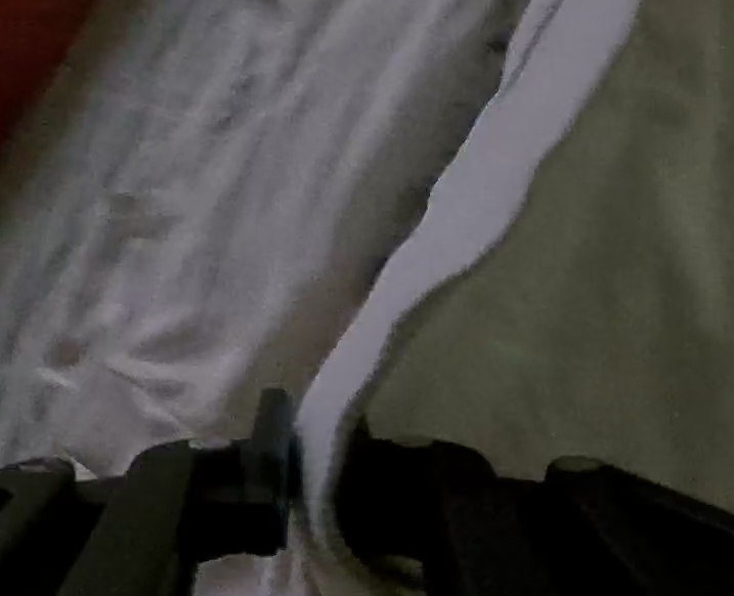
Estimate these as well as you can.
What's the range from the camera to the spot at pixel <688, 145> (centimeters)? I'd estimate 21.7 cm.
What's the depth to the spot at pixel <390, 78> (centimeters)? 31.0 cm from the camera.
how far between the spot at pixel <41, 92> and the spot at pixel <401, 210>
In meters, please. My estimate is 0.399 m.
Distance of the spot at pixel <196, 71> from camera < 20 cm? no
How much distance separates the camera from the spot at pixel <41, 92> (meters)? Roughly 0.544 m.
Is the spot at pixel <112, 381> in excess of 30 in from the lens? no
